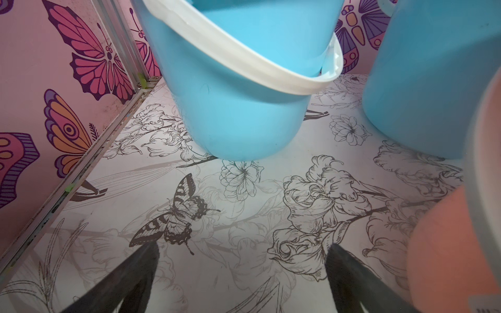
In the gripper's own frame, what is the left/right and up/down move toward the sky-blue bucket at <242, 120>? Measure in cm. Right by 0.1 cm; up by 4.1 cm.
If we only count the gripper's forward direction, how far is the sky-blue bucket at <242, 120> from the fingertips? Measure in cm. 9.3 cm.
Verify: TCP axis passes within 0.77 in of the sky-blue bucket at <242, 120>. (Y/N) N.
